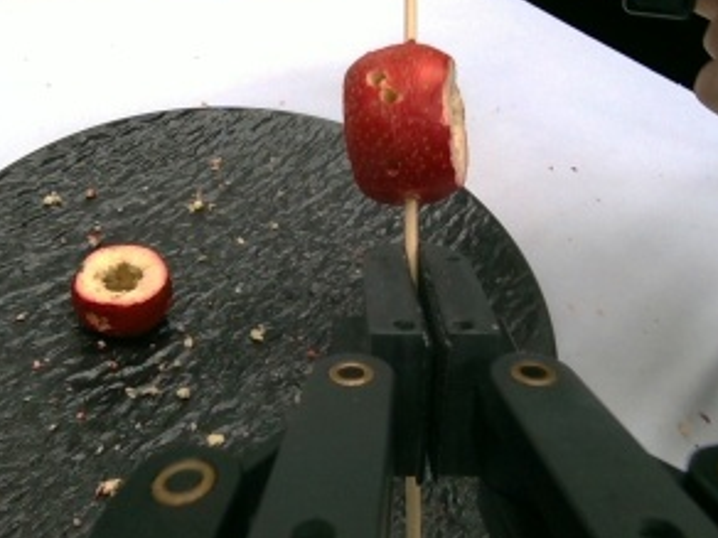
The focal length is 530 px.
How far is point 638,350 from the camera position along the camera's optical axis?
22.0cm

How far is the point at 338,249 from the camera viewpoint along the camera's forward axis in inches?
8.39

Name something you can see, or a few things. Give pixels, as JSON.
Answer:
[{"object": "thin wooden skewer", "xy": [411, 229]}]

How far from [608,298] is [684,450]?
7.0 cm

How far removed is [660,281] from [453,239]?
111 mm

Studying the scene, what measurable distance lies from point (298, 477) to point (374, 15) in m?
0.409

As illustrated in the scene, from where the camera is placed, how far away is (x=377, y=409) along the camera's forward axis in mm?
65

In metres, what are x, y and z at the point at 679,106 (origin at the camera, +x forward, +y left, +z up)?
(0.389, -0.237, 0.120)

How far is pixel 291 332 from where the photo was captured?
0.600 ft

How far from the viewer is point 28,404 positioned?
0.477 ft

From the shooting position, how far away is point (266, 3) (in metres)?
0.382

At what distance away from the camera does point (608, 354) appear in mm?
215

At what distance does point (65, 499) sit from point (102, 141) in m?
0.143

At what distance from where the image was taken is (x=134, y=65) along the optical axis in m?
0.294

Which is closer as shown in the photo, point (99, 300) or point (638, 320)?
point (99, 300)

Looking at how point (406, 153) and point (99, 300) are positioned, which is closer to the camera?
point (406, 153)

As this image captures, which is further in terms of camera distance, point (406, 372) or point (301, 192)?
point (301, 192)

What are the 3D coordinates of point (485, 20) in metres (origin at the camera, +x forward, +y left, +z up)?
(0.439, -0.105, 0.207)
